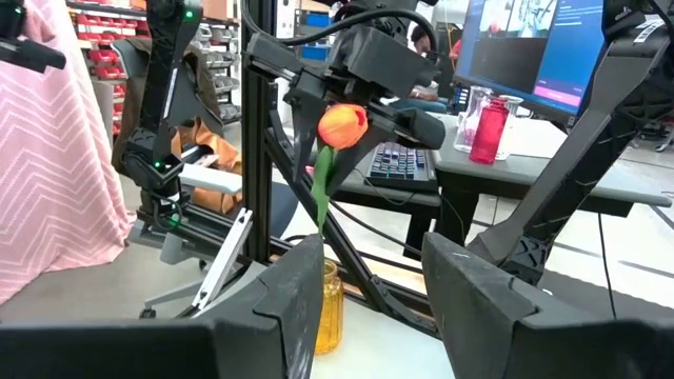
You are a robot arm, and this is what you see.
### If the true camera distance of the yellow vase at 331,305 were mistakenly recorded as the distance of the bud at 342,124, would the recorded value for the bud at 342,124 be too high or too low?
too high

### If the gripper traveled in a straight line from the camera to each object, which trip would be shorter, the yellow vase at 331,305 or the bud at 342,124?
the bud

